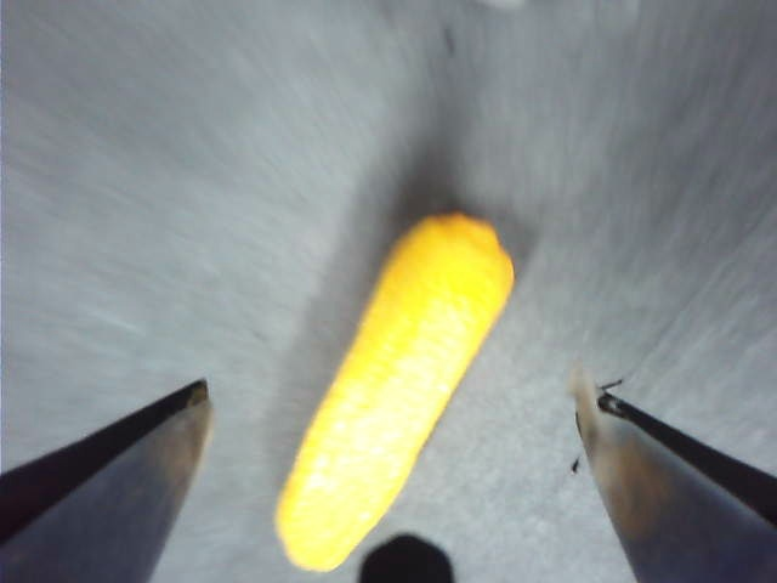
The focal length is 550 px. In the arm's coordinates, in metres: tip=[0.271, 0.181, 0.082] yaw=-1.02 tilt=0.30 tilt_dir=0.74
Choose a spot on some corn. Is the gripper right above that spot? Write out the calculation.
Corn: pixel (400, 386)
Spot straight below the gripper: (404, 360)
Error right in the image ≈ -0.002 m
Error up in the image ≈ -0.008 m
Image right, in the arm's axes = (cos(yaw), sin(yaw)) = (cos(-1.02), sin(-1.02)) = (0.523, -0.852)
Image up, in the arm's axes = (-sin(yaw), cos(yaw)) = (0.852, 0.523)
Move = error right × image right + error up × image up = -0.002 × (0.523, -0.852) + (-0.008) × (0.852, 0.523) = (-0.008, -0.002) m
New position = tip + move = (0.271, 0.181) + (-0.008, -0.002) = (0.263, 0.179) m
Length of the move = √((-0.008)² + (-0.002)²) = 0.008 m
Lined up (within 0.02 m)? 0.008 < 0.02, so yes
